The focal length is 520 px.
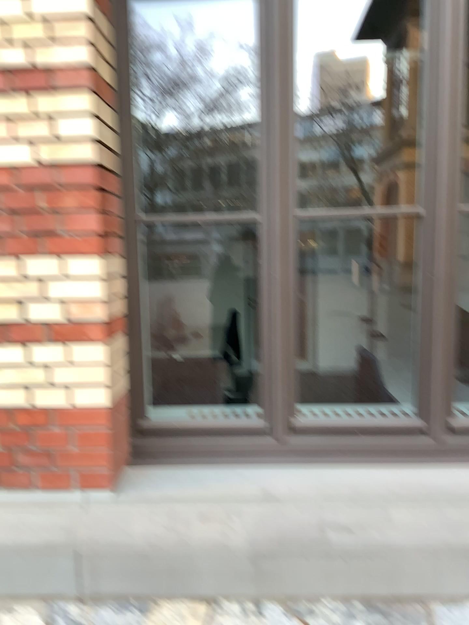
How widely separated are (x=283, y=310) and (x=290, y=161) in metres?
0.52

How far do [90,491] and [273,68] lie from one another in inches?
60.8

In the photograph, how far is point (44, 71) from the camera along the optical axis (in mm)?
1573

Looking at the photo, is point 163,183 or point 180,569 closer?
point 180,569

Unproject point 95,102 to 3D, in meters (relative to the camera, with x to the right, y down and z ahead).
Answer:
(-0.44, -0.64, 1.63)

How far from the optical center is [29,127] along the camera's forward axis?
5.19 feet

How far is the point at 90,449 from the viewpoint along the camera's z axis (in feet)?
5.56

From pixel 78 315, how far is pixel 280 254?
719 mm

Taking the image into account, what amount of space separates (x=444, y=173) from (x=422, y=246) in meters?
0.25

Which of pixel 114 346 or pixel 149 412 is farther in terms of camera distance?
pixel 149 412

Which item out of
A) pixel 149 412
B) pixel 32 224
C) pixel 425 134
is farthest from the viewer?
pixel 149 412

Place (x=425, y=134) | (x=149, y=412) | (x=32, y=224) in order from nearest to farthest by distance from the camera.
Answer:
1. (x=32, y=224)
2. (x=425, y=134)
3. (x=149, y=412)

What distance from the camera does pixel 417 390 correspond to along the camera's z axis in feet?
6.15

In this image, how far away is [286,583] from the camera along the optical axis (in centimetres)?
161

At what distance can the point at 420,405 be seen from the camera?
6.14 ft

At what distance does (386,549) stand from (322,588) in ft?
0.77

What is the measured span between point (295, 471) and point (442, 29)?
5.17ft

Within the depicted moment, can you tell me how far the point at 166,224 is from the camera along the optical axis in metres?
1.88

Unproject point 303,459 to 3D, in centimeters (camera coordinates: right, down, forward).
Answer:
(25, 55, 187)

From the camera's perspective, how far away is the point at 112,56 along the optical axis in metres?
1.58

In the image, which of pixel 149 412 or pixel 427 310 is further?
pixel 149 412

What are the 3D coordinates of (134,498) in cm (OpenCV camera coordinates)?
(-33, 63, 170)

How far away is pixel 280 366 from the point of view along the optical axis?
6.10 ft
